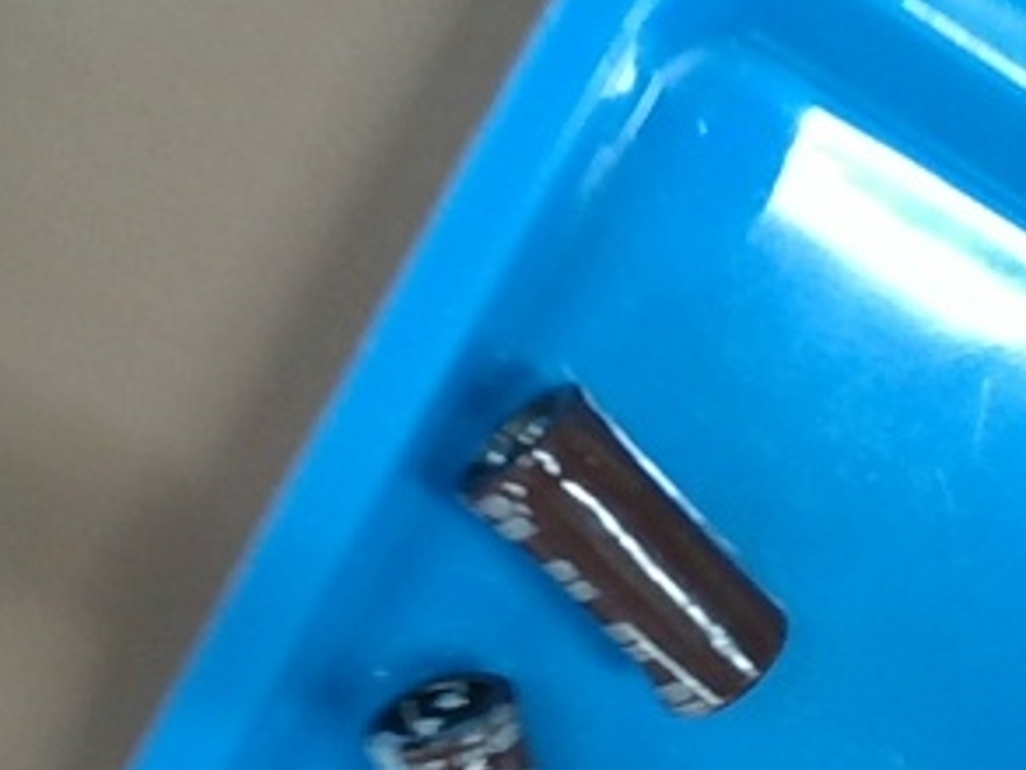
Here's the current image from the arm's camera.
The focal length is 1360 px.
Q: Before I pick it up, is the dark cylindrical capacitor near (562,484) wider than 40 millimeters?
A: no
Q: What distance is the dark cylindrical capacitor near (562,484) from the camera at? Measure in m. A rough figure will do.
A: 0.23 meters or so.
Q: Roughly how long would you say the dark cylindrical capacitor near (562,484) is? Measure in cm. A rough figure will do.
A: I'd say 6 centimeters.
